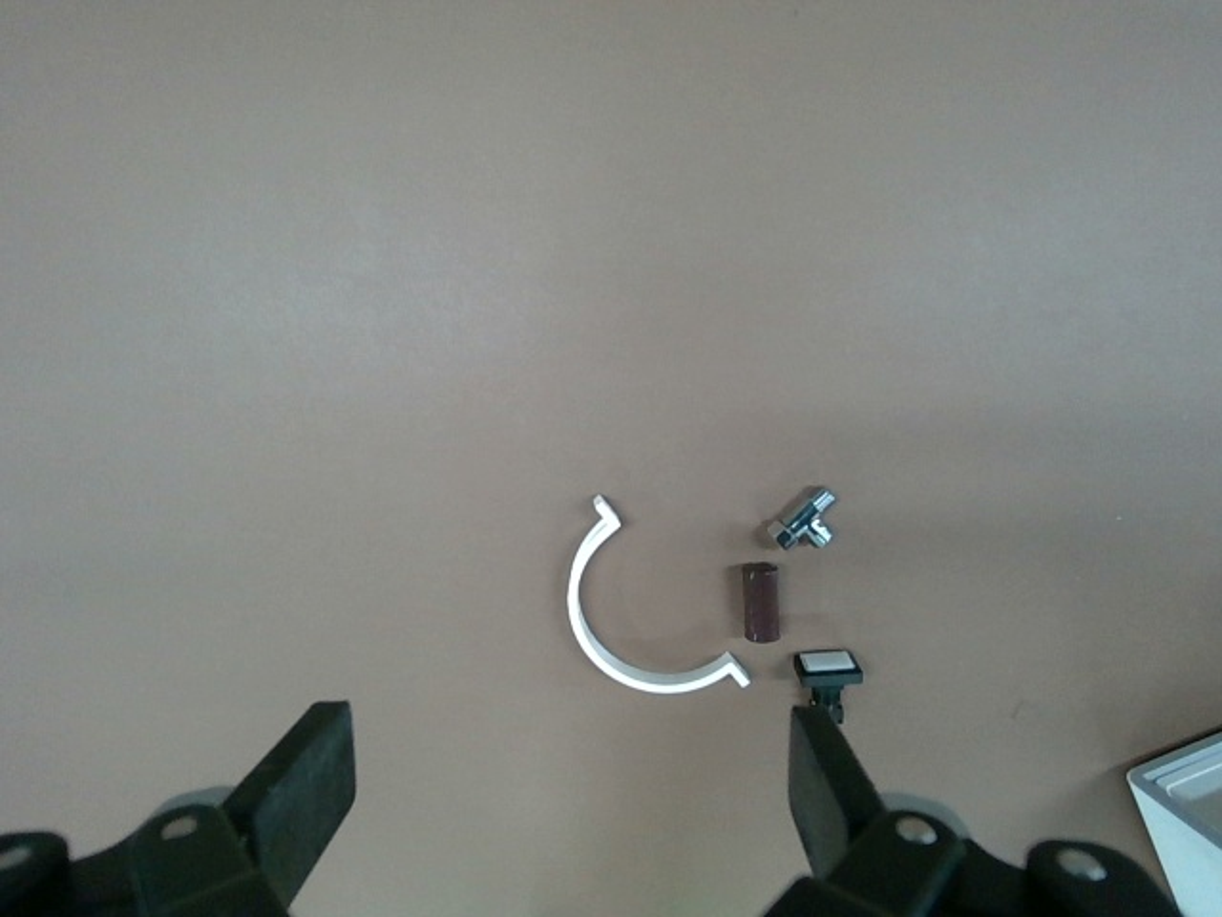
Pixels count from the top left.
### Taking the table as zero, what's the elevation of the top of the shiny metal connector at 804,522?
Measured up from the table, the highest point of the shiny metal connector at 804,522 is at 18 mm.

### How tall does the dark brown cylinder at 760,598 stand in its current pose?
The dark brown cylinder at 760,598 stands 25 mm high.

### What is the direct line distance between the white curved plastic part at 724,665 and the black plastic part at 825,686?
The segment joining the white curved plastic part at 724,665 and the black plastic part at 825,686 has a length of 85 mm.

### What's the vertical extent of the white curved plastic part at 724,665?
The white curved plastic part at 724,665 stands 23 mm high.

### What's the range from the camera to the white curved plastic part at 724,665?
Seen from the camera, the white curved plastic part at 724,665 lies at a depth of 615 mm.

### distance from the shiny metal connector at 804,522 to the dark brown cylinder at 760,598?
The estimated distance from the dark brown cylinder at 760,598 to the shiny metal connector at 804,522 is 71 mm.

